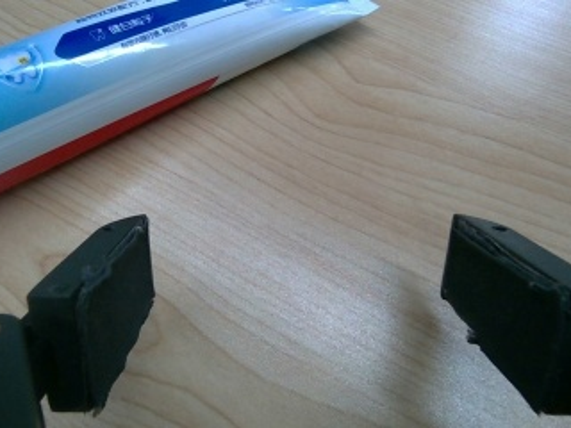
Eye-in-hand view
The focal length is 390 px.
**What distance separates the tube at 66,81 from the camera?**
Estimated at 11.2 centimeters.

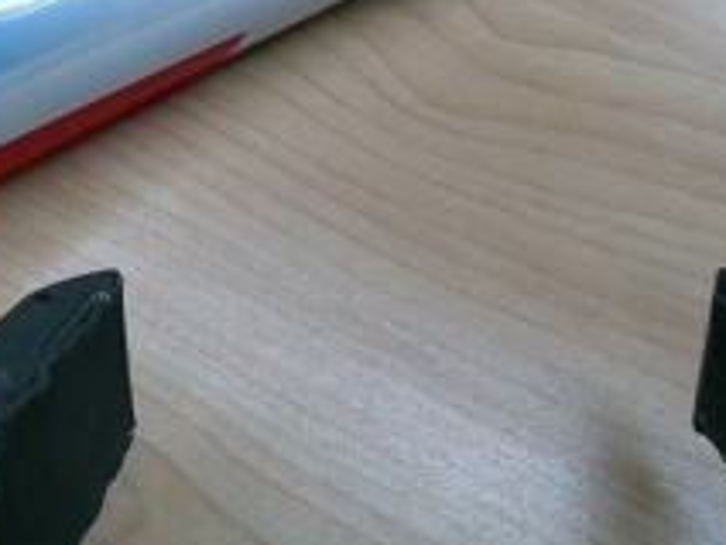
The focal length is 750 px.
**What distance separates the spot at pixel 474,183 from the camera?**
Estimated at 14.2 centimeters.

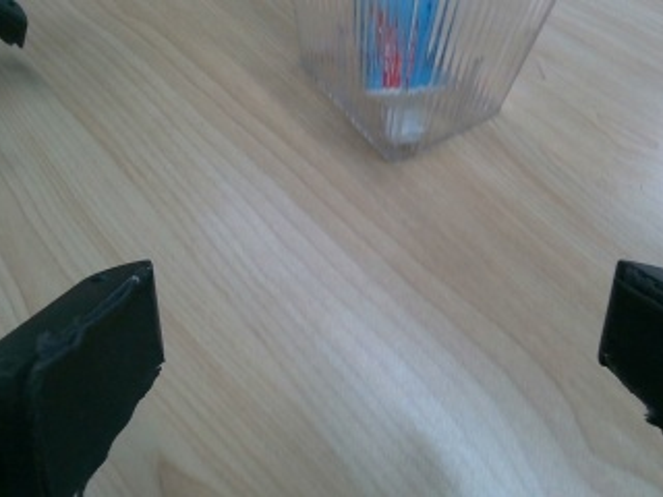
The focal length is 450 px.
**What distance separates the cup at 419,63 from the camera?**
Estimated at 19.3 centimeters.

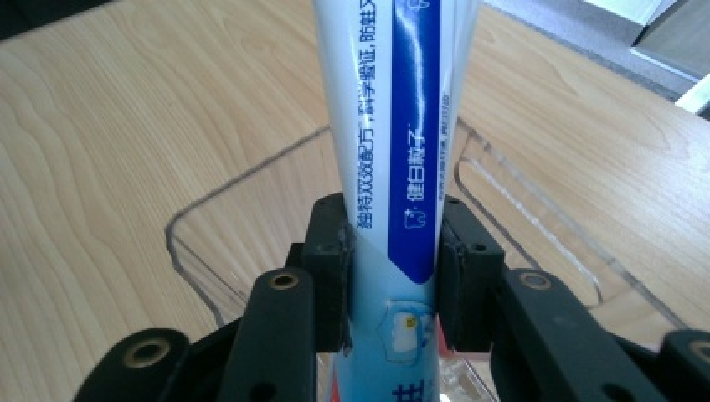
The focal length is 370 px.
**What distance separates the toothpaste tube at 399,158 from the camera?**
Estimated at 7.3 centimeters.

